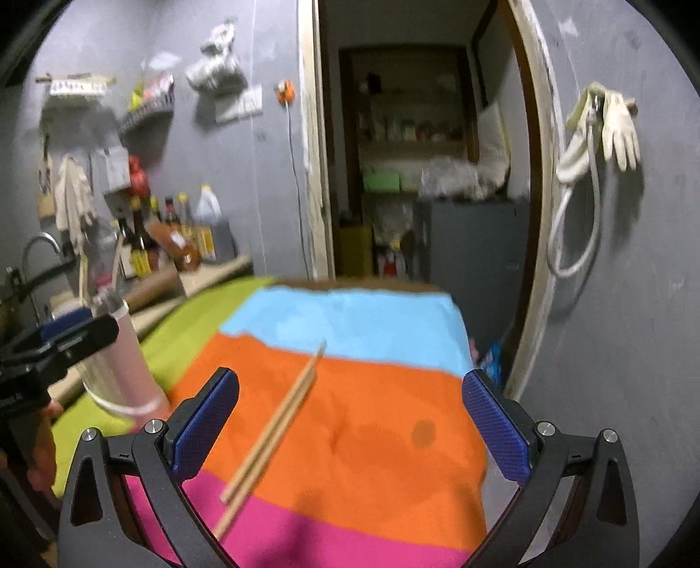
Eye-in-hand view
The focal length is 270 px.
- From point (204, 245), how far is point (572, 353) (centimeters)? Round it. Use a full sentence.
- The distance from point (204, 245) to point (572, 353) is 121 centimeters.
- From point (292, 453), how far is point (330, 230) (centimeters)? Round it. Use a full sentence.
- The distance from point (292, 453) to point (330, 230) is 69 centimeters.
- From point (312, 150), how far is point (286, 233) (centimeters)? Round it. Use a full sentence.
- The distance from point (312, 150) to point (286, 233) is 26 centimeters.
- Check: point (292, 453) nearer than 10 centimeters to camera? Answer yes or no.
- no
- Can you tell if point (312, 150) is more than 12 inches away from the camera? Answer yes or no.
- yes
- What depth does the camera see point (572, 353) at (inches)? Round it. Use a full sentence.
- Point (572, 353) appears at a camera distance of 24 inches.
